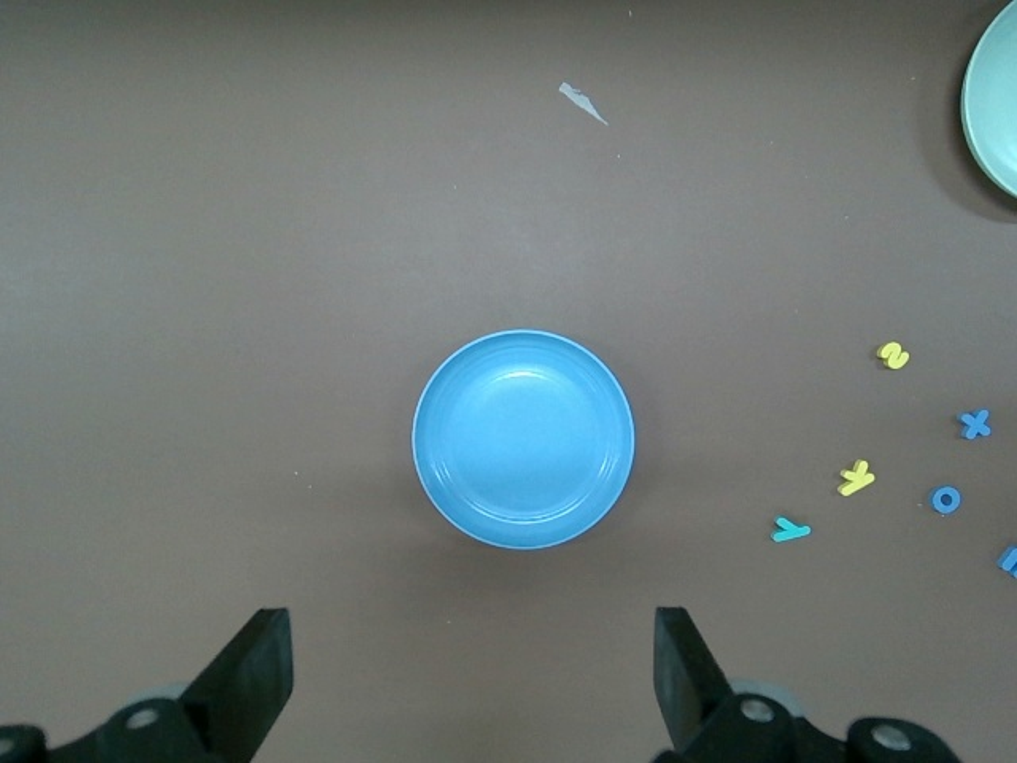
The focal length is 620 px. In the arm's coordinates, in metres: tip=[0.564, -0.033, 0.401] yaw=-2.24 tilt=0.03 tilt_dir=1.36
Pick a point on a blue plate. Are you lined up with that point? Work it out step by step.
Blue plate: at (522, 439)
Where the gripper would land: (515, 411)
Gap right in the picture ≈ 0.006 m
Gap up in the picture ≈ -0.026 m
Picture right, in the arm's axes = (cos(yaw), sin(yaw)) = (cos(-2.24), sin(-2.24)) = (-0.620, -0.784)
Picture up, in the arm's axes = (-sin(yaw), cos(yaw)) = (0.784, -0.620)
Move = gap right · picture right + gap up · picture up = 0.006 · (-0.620, -0.784) + (-0.026) · (0.784, -0.620) = (-0.024, 0.011) m
Target = tip + move = (0.564, -0.033) + (-0.024, 0.011) = (0.540, -0.022) m
Length of the move = √((-0.024)² + 0.011²) = 0.026 m
Lined up (within 0.02 m)? 0.026 ≥ 0.02, so no
